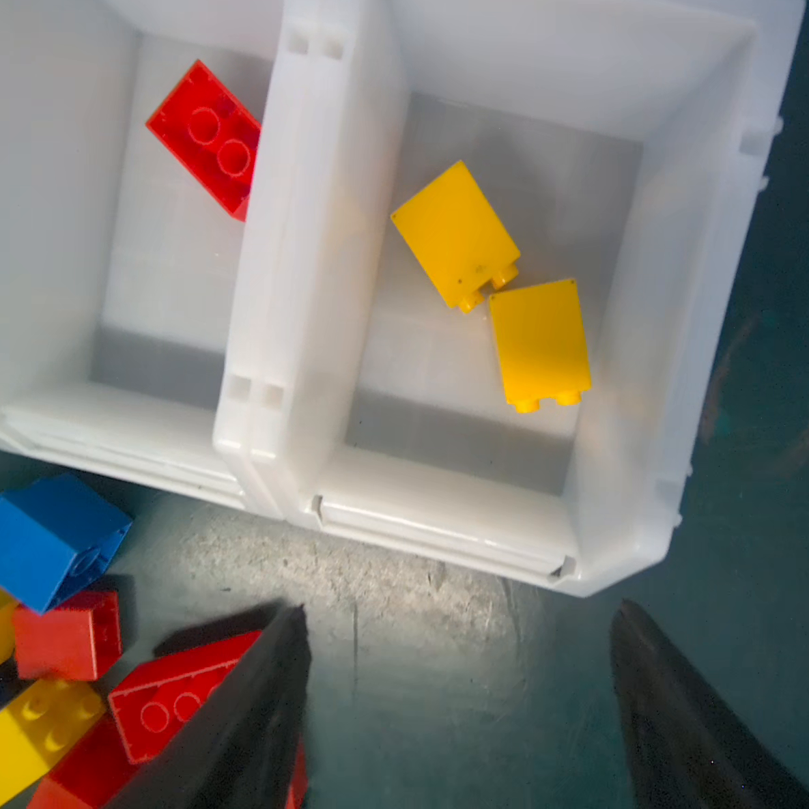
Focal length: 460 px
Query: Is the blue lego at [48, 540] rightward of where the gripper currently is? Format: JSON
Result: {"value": false}
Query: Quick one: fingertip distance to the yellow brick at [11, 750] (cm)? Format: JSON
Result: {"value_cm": 23.5}
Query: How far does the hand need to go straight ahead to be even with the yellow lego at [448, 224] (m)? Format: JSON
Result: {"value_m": 0.111}
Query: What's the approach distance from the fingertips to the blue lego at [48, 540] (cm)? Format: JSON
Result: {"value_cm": 8.0}
